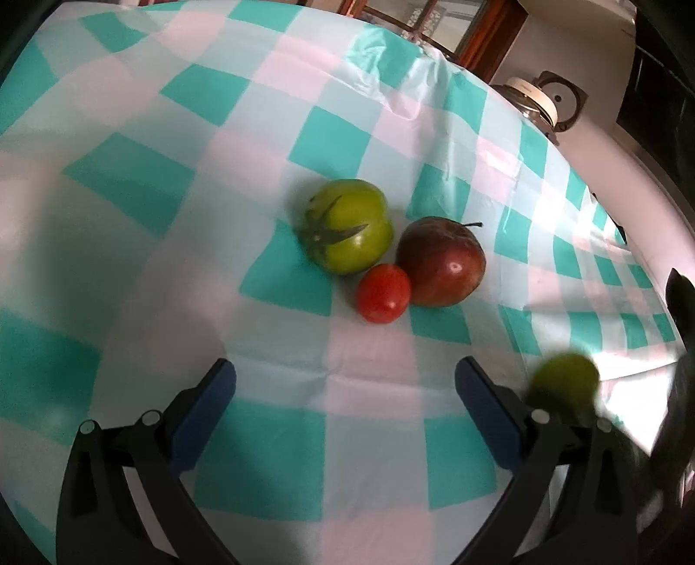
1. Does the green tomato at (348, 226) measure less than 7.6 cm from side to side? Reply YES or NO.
YES.
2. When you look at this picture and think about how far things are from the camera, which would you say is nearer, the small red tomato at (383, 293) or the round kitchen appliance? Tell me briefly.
The small red tomato is the nearer one.
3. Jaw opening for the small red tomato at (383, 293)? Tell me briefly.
Probably around 3.3 cm.
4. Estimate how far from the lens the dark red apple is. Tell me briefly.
Roughly 15.3 cm.
